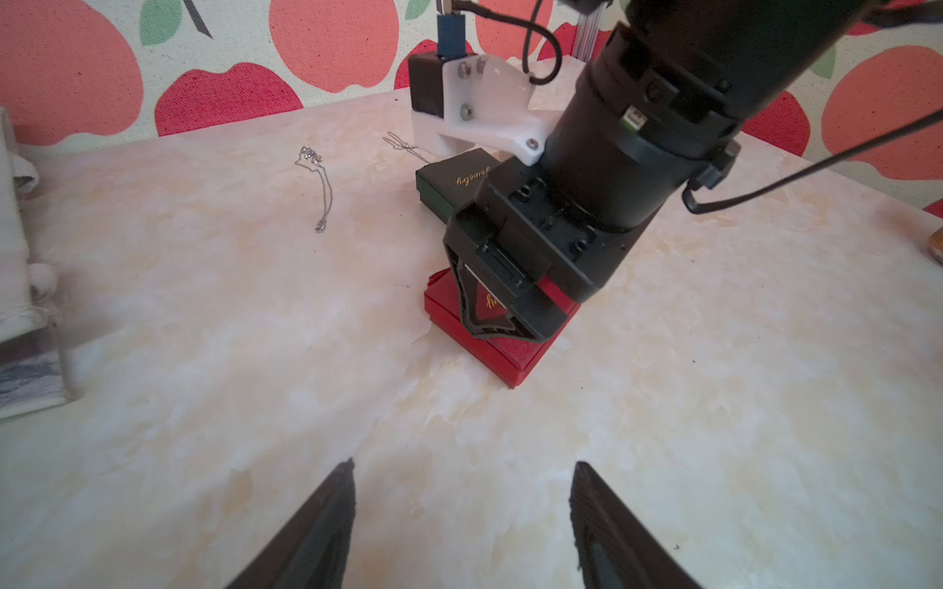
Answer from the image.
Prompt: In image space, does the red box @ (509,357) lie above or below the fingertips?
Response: Above

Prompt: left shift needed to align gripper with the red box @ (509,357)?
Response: Nope

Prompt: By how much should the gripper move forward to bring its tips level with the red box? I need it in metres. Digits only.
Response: 0.099

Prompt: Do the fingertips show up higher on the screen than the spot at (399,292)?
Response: Nope

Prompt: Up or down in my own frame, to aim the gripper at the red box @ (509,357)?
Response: down

